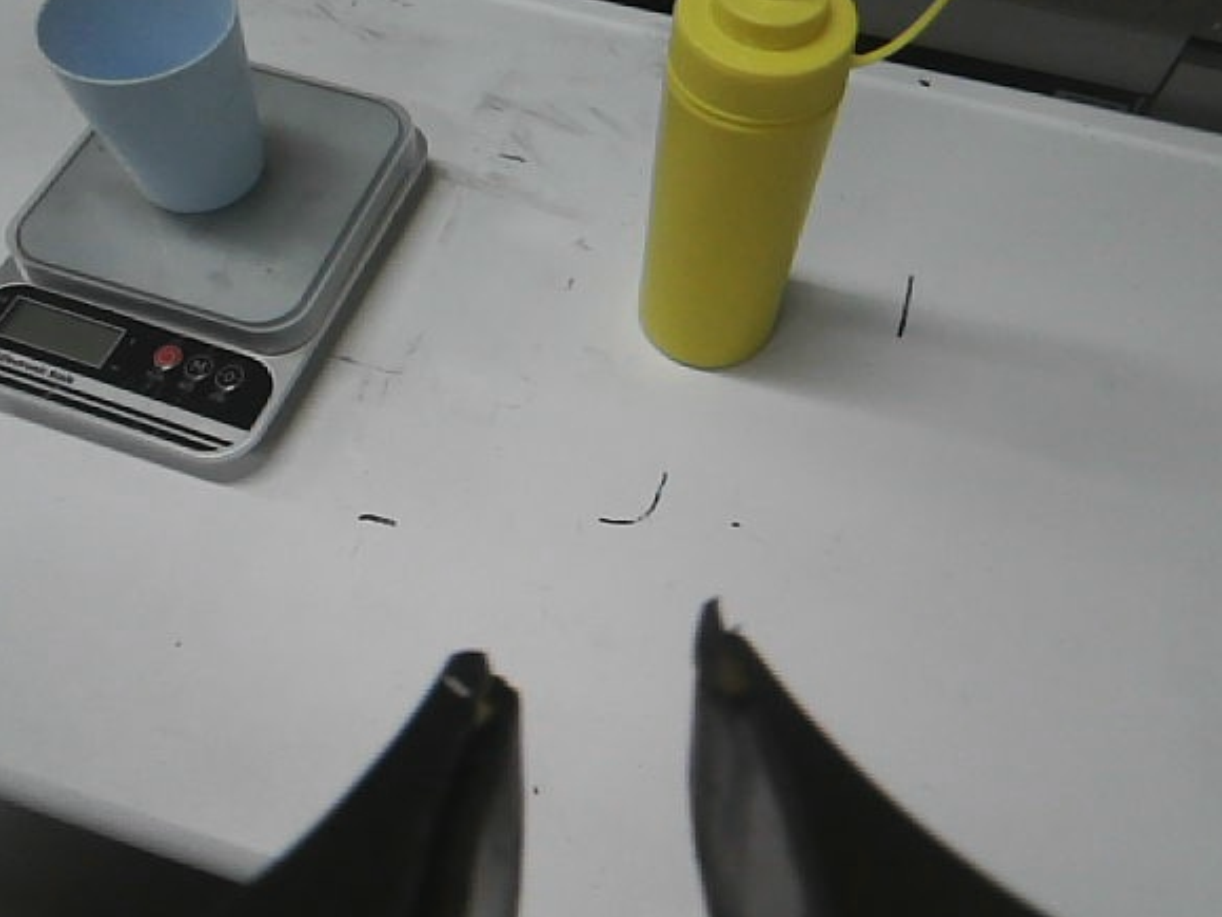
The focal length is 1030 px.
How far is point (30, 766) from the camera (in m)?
0.371
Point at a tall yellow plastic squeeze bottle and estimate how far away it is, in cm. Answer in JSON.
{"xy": [763, 60], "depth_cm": 32.7}
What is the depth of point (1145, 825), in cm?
36.9
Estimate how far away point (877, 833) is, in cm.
7.5
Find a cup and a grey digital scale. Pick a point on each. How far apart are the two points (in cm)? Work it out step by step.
Cup: at (140, 30), depth ≈ 43.2 cm
Grey digital scale: at (146, 329), depth ≈ 44.5 cm
Gap in the image plane ≈ 12.2 cm
Depth gap = 44.5 − 43.2 = 1.3 cm
Distance = √(gap in the image plane² + depth gap²) = √(12.2² + 1.3²) = 12.3 cm
